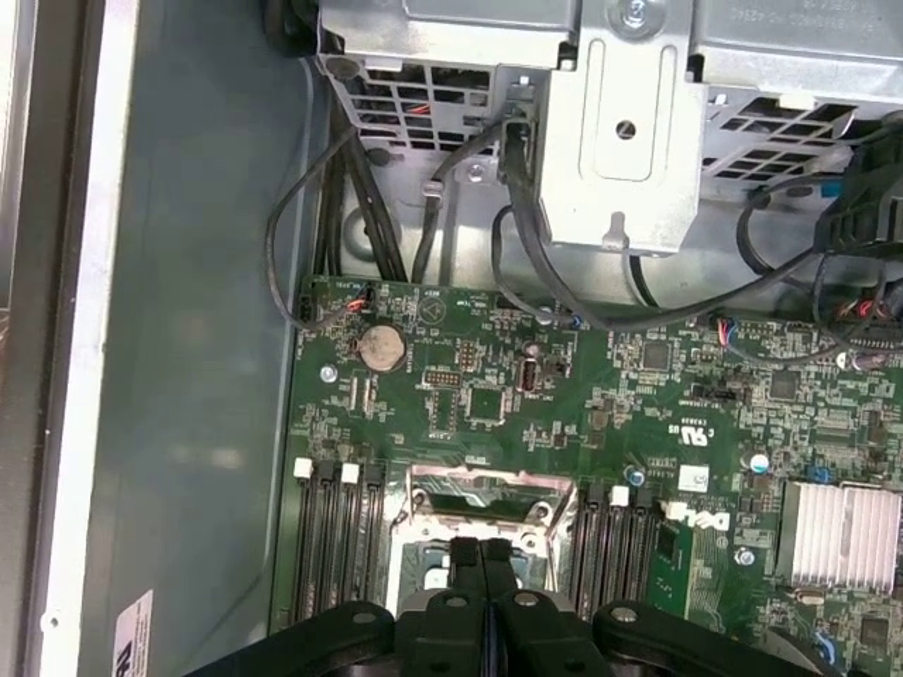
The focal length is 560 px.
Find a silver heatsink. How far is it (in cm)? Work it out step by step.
Location: (838, 529)
Opposite edges: (834, 586), (843, 486)
Apparent span = √((843 − 834)² + (586 − 486)²) = 100 px
Physical span ≈ 4.4 cm
Depth = focal length × physical span / apparent span = 560 × 4.4 / 100 = 24.6 cm
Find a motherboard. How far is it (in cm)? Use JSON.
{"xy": [669, 473], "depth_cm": 25.1}
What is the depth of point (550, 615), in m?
0.105
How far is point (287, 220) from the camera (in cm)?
23.2
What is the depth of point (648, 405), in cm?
25.1
